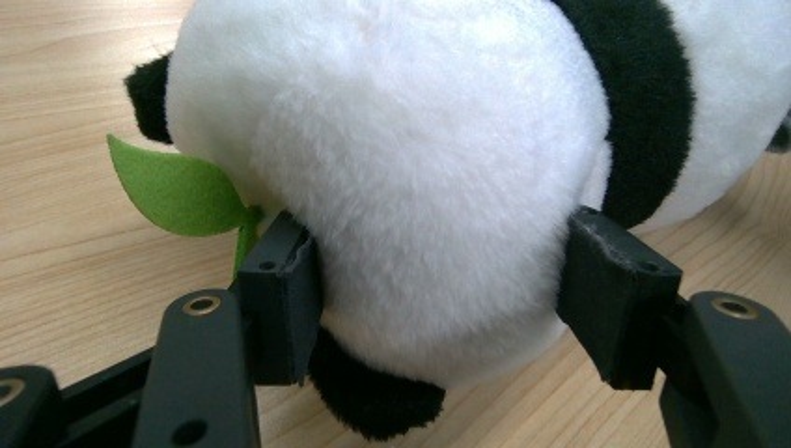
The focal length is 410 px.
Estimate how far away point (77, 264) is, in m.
0.142
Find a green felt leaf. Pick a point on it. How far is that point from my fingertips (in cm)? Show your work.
Where the fingertips would meet: pixel (430, 251), depth: about 11.4 cm
Green felt leaf: pixel (176, 191), depth: about 9.6 cm
Forward = object depth - fingertip depth = 9.6 - 11.4 = -1.8 cm
Right of the fingertips: about -6.2 cm
Down from the fingertips: about -1.5 cm
Total distance = sqrt(forward^2 + right^2 + down^2) = sqrt((-1.8)^2 + (-6.2)^2 + (-1.5)^2) = 6.6 cm
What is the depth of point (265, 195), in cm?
9.4
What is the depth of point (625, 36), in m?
0.106
